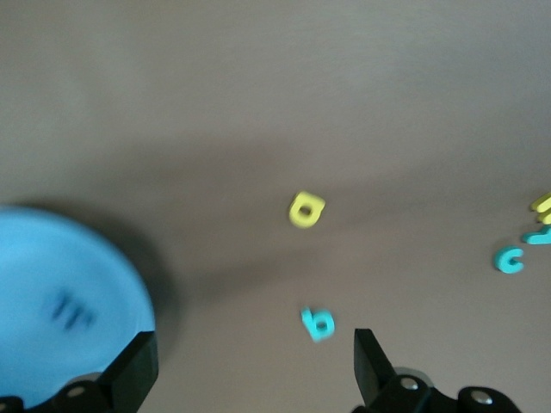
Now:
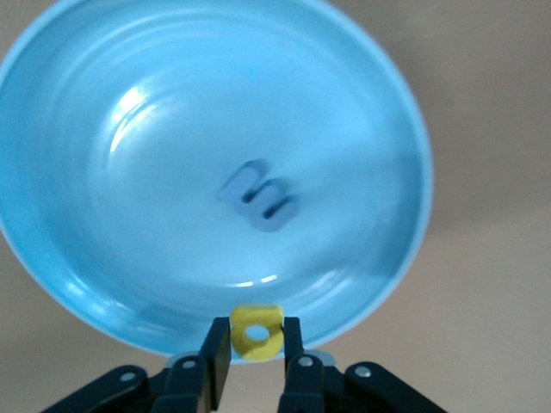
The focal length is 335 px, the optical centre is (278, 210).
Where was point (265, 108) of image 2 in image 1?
[71, 267]
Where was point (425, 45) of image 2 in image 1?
[160, 245]
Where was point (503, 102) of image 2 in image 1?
[208, 276]
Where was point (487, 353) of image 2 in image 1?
out of view
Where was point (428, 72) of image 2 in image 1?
[164, 257]
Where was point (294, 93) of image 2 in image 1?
[87, 262]
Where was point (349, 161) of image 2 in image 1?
[120, 298]
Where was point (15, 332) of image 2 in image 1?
out of view
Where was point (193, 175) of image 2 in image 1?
[28, 296]
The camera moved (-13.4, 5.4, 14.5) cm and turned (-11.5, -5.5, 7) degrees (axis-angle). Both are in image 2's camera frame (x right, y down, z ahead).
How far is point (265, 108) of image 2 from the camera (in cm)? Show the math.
In image 1: (71, 267)
Lens distortion: small
Corrected for the turn = (71, 267) rotated by (11.5, 5.5, -7) degrees = (120, 219)
Shift in x = 120 - 265 = -145 px
Pixels from centre = 120 - 278 = -158 px
Depth = (focal length * move right - pixels from centre * move ahead) / shift = (335 * (-13.4) - (-158) * 14.5) / (-145) = (-4489 - (-2291)) / (-145) = -2198 / (-145) = 15.2 cm
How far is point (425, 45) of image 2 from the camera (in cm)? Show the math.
In image 1: (160, 245)
Lens distortion: small
Corrected for the turn = (160, 245) rotated by (11.5, 5.5, -7) degrees = (196, 189)
Shift in x = 196 - 425 = -229 px
Pixels from centre = 196 - 278 = -82 px
Depth = (focal length * move right - pixels from centre * move ahead) / shift = (335 * (-13.4) - (-82) * 14.5) / (-229) = (-4489 - (-1189)) / (-229) = -3300 / (-229) = 14.4 cm
